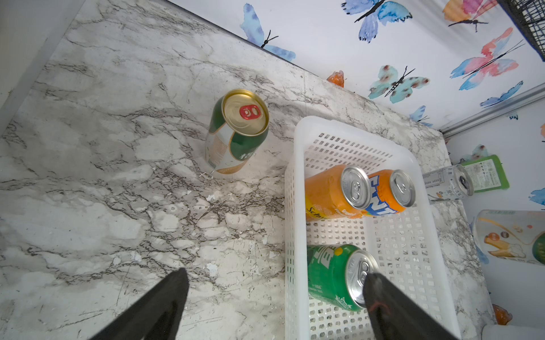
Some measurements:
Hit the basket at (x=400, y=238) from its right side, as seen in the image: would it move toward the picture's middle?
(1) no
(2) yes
(2) yes

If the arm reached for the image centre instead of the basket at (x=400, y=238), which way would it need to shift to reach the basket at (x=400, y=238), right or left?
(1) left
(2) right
(2) right

